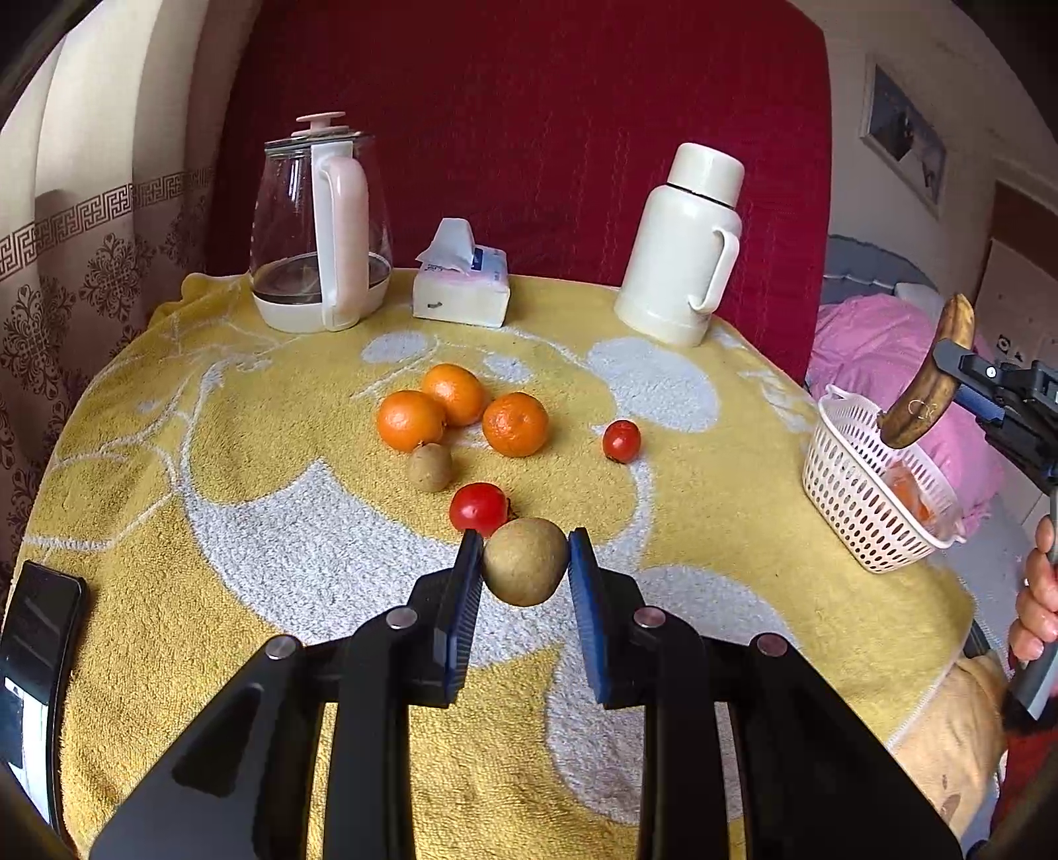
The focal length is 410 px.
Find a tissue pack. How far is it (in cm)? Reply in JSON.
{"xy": [461, 282], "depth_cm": 36.8}
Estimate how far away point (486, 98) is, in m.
0.68
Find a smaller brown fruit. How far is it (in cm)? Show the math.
Position in the image: (431, 461)
Endpoints: (430, 443), (430, 492)
Apparent size = 492 − 443 = 49 px
Real size ≈ 2.7 cm
Depth = focal length × real size ÷ apparent size = 410 × 2.7 ÷ 49 = 22.6 cm
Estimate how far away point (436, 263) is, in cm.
36.5
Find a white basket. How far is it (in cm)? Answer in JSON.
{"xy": [846, 461], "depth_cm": 22.1}
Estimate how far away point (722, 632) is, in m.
0.18
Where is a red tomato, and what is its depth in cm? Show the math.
Position in the image: (622, 440)
Endpoints: (621, 420), (621, 462)
Apparent size = 462 − 420 = 42 px
Real size ≈ 2.8 cm
Depth = focal length × real size ÷ apparent size = 410 × 2.8 ÷ 42 = 27.3 cm
